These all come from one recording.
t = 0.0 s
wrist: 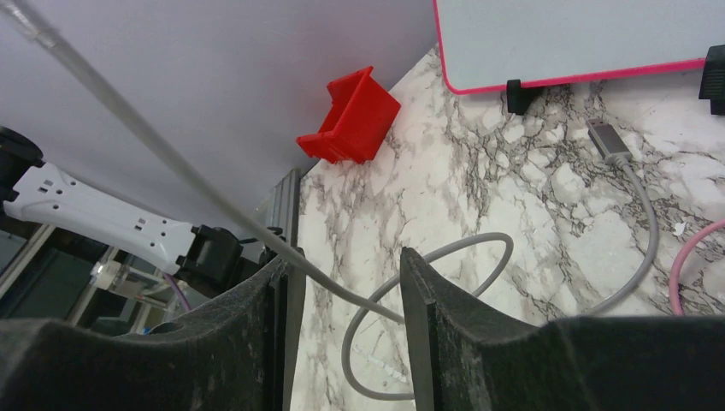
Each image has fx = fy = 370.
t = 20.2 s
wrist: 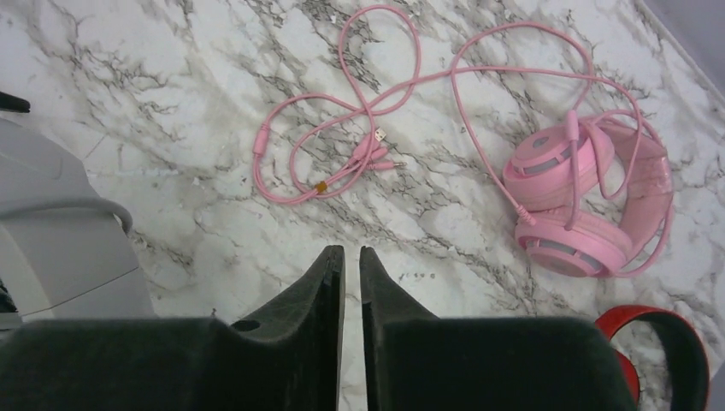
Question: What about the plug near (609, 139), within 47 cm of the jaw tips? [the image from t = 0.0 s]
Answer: Yes

